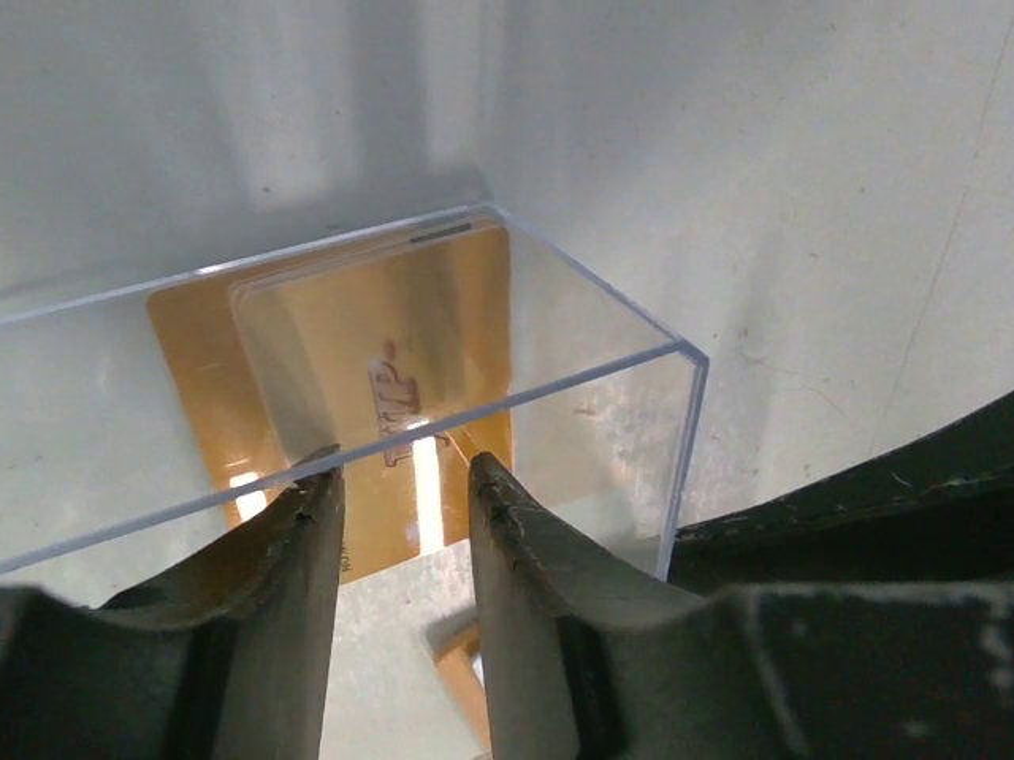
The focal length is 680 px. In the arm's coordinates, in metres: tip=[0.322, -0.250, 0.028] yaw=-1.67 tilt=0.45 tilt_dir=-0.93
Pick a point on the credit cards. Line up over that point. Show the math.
Credit cards: pixel (369, 341)
Where the gripper would land: (396, 455)
Error right in the image ~ -0.004 m
Error up in the image ~ 0.028 m
Image right, in the arm's axes = (cos(yaw), sin(yaw)) = (cos(-1.67), sin(-1.67)) = (-0.099, -0.995)
Image up, in the arm's axes = (-sin(yaw), cos(yaw)) = (0.995, -0.099)
Move = error right * image right + error up * image up = -0.004 * (-0.099, -0.995) + 0.028 * (0.995, -0.099) = (0.028, 0.001) m
Target = tip + move = (0.322, -0.250) + (0.028, 0.001) = (0.350, -0.249) m
Length of the move = sqrt(0.028**2 + 0.001**2) = 0.028 m
Lined up already (within 0.02 m)? 0.028 >= 0.02, so no
